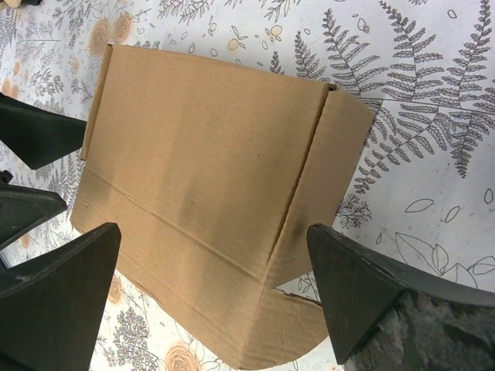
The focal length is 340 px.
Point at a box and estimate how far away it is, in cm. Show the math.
Position in the image: (222, 148)
Edges: (186, 329), (240, 67)
Size in pixels = √((240 − 186)² + (329 − 67)²) = 268 px
Physical size ≈ 14.1 cm
Distance from the camera = focal length × physical size / size in pixels = 340 × 14.1 / 268 = 17.9 cm
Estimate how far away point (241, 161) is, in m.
0.161
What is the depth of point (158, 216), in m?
0.197
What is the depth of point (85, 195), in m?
0.254
